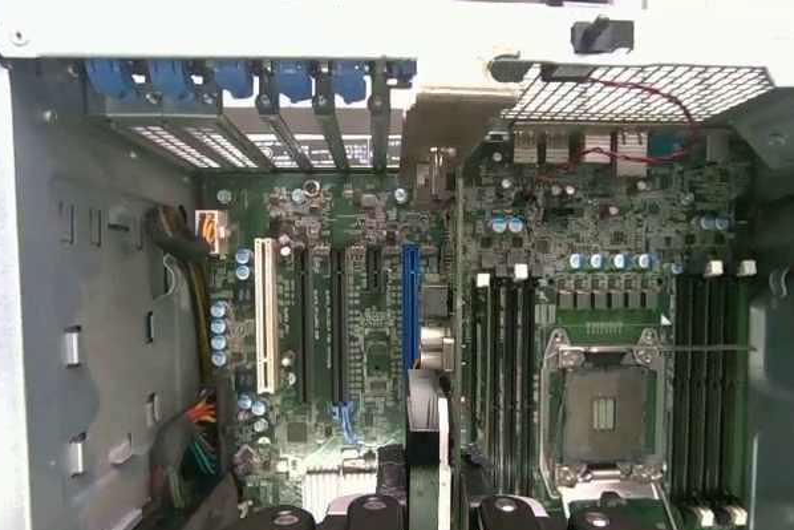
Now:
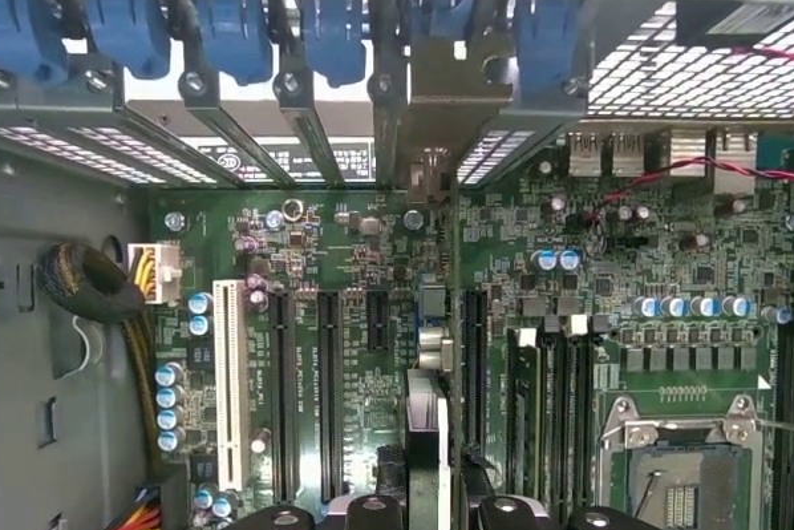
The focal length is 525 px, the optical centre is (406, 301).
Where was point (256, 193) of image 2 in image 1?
[284, 176]
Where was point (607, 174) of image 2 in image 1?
[542, 162]
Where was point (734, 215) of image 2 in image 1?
[641, 193]
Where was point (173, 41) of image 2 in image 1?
[254, 77]
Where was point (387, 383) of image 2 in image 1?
[381, 317]
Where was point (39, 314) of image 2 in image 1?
[145, 253]
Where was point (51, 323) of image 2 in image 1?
[150, 261]
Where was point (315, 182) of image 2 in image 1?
[328, 168]
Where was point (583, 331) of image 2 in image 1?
[524, 276]
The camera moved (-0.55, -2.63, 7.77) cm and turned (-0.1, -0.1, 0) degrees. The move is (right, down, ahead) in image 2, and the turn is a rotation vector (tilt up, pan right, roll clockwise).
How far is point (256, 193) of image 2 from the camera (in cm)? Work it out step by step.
Match in image 1: (284, 176)
Lens distortion: small
Without the rotation = (284, 176) rotated by (0.1, 0.1, 0) degrees = (285, 175)
Disparity in x = 285 - 256 = 29 px
Pixels from centre = 285 - 406 = -121 px
Depth = (focal length * move right - pixels from centre * move ahead) / disparity = (525 * (-0.55) - (-121) * 7.77) / 29 = (-288.75 - (-940.17)) / 29 = 651.42 / 29 = 22.5 cm
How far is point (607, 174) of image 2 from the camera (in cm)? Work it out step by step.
Match in image 1: (542, 162)
Lens distortion: small
Without the rotation = (542, 162) rotated by (0.1, 0.1, 0) degrees = (543, 161)
Disparity in x = 543 - 607 = -64 px
Pixels from centre = 543 - 406 = 137 px
Depth = (focal length * move right - pixels from centre * move ahead) / disparity = (525 * (-0.55) - 137 * 7.77) / (-64) = (-288.75 - 1064.49) / (-64) = -1353.24 / (-64) = 21.1 cm
